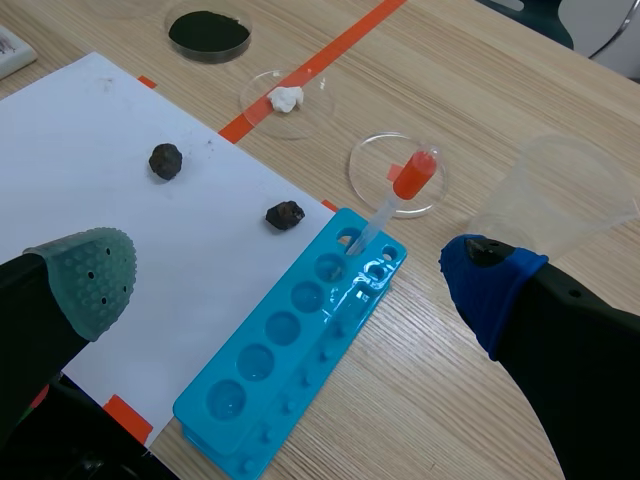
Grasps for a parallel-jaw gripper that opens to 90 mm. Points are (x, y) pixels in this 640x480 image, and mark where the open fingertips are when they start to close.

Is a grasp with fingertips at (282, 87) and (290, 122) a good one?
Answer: Yes

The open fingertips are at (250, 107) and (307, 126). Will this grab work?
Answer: No

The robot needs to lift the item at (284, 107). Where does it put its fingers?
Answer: [[270, 82], [301, 126]]

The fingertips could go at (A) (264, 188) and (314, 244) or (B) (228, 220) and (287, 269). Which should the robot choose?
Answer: A

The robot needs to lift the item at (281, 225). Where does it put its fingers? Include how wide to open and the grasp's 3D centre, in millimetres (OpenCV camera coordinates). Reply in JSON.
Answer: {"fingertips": [[266, 235], [303, 203]], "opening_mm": 42, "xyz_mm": [-33, -16, 319]}

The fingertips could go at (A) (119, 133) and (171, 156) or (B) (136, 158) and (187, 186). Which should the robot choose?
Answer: B

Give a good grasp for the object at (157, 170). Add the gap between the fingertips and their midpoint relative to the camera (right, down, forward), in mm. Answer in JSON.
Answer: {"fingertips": [[138, 174], [196, 157]], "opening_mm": 48, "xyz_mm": [-133, -60, 327]}

